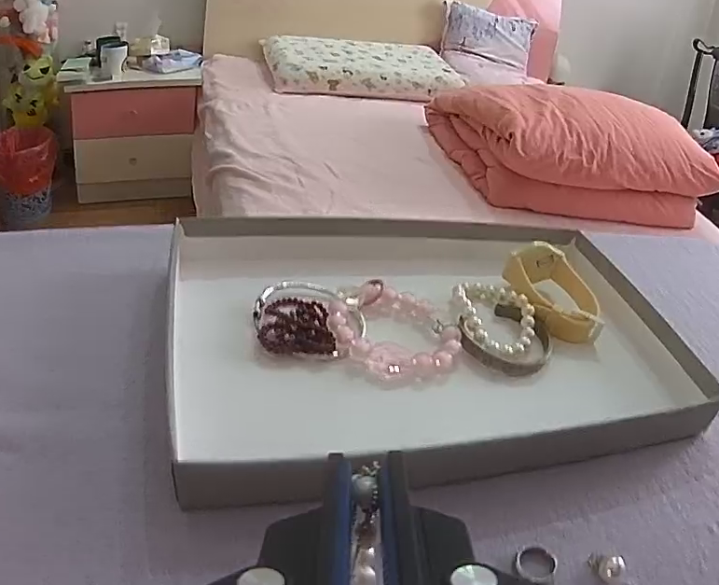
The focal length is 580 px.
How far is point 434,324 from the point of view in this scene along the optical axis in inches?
14.42

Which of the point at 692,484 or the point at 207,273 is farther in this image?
the point at 207,273

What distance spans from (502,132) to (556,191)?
187 millimetres

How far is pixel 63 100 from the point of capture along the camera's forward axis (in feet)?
5.77

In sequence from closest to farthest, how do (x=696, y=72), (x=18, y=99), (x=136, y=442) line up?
(x=136, y=442), (x=18, y=99), (x=696, y=72)

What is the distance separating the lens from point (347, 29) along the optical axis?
2.06 m

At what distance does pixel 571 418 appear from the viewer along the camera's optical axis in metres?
0.32

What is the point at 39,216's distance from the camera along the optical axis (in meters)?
1.73

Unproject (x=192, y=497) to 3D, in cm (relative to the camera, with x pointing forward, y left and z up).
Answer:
(22.9, 7.3, -8.8)

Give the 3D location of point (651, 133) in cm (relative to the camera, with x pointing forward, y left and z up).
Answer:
(129.5, -74.2, 41.7)

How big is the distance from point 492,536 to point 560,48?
2.68 meters

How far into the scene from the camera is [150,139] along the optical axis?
5.972 feet

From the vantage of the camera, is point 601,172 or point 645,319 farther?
point 601,172

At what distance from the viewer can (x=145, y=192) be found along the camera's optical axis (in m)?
1.93

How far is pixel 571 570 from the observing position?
23.5 centimetres

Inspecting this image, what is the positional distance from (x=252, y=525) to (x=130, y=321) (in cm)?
16.1

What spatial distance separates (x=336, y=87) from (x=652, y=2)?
187.9 cm

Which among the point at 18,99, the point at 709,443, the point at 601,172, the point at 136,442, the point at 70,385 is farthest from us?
the point at 18,99

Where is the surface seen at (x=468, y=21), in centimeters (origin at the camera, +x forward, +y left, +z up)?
(204.5, -42.1, 106.6)

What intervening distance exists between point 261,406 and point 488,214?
1057mm

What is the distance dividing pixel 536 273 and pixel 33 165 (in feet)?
5.73

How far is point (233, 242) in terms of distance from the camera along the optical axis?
0.39 metres

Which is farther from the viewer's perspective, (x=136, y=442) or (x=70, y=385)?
(x=70, y=385)
